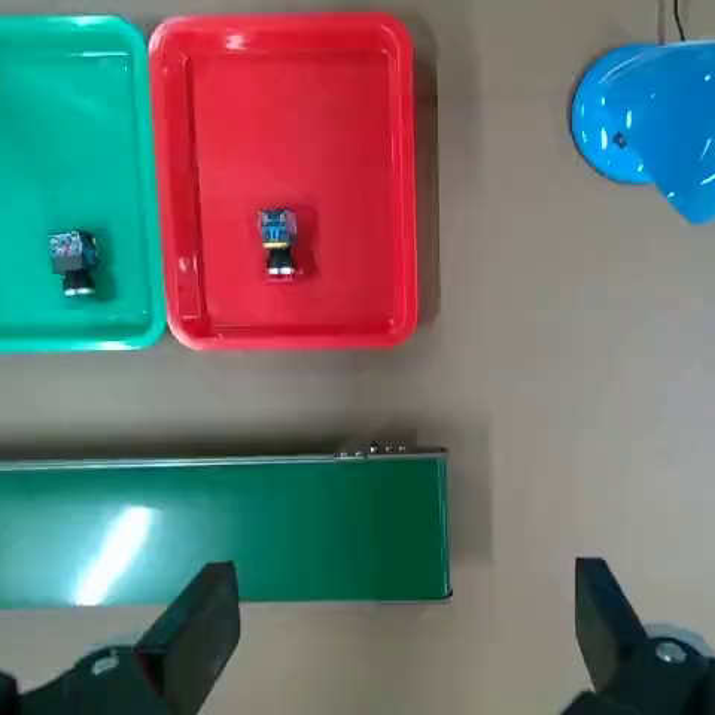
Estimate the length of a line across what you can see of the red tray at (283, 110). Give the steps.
Physical span ≈ 25.7 cm
Edge pixels: (161, 184), (412, 178)
Span in the image = sqrt((412 - 161)^2 + (184 - 178)^2) = 251 px
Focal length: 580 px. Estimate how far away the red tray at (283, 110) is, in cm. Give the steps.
Depth = focal length * physical span / span in the image = 580 * 25.7 / 251 = 59.4 cm
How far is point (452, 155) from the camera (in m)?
0.608
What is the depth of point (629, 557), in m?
0.659
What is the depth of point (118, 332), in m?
0.617
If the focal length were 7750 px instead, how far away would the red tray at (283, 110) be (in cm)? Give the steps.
Depth = focal length * physical span / span in the image = 7750 * 25.7 / 251 = 793.5 cm
